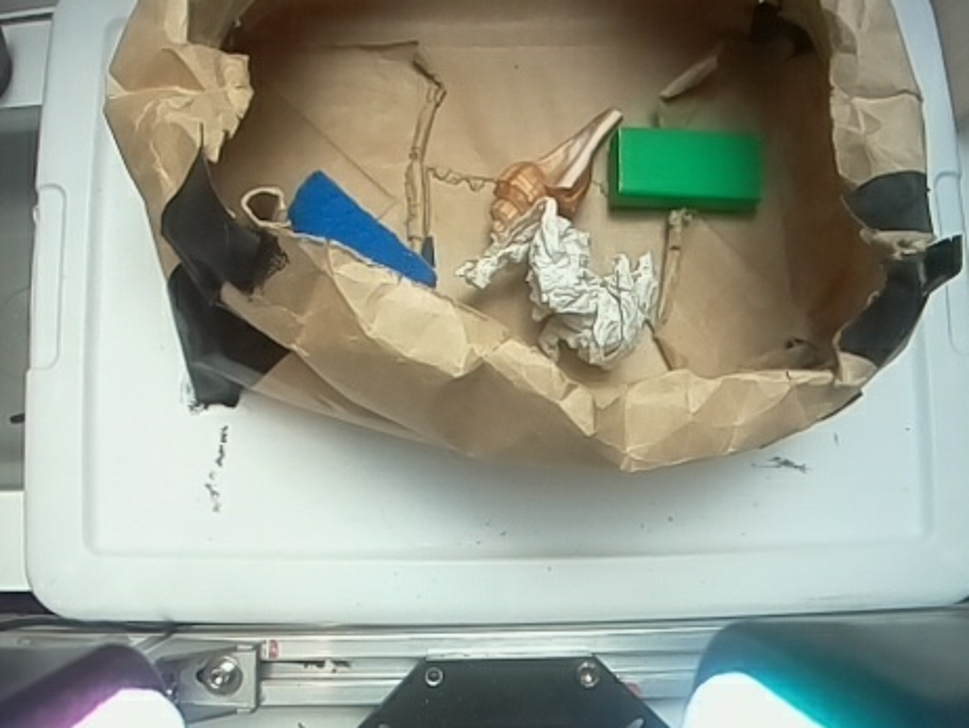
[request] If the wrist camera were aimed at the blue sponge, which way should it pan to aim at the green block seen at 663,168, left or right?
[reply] Right
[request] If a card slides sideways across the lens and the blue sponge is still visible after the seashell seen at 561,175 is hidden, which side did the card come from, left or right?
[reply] Right
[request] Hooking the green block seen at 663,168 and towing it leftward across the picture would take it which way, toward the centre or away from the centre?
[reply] Toward the centre
